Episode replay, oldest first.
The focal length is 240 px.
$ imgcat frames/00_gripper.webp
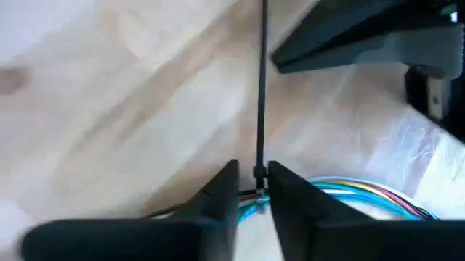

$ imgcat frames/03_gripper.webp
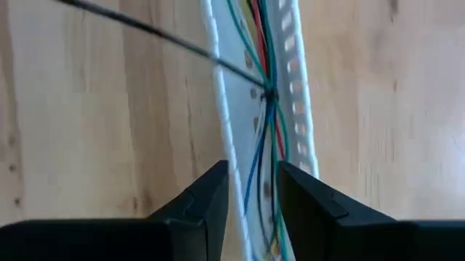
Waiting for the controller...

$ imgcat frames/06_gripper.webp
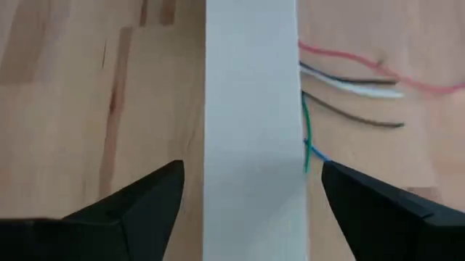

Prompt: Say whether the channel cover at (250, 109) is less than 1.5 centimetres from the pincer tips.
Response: no

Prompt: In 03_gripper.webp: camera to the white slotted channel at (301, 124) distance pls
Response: 17.6 centimetres

